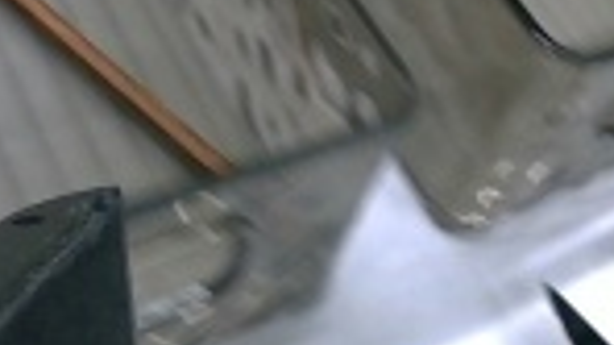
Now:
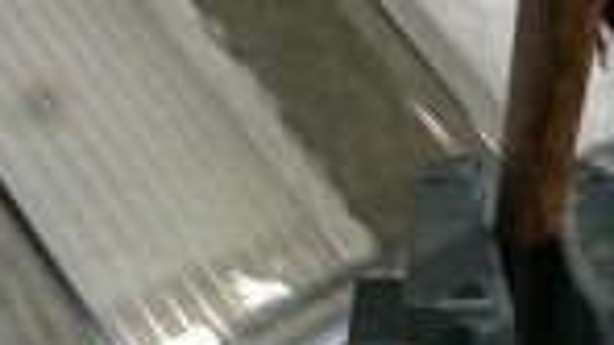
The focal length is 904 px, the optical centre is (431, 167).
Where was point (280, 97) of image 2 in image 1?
out of view
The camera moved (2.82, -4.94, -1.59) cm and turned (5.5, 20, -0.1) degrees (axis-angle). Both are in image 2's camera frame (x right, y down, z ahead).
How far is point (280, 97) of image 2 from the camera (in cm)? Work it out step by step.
Match in image 1: out of view, so can't triangulate
Depth by eye ≈ 37.2 cm
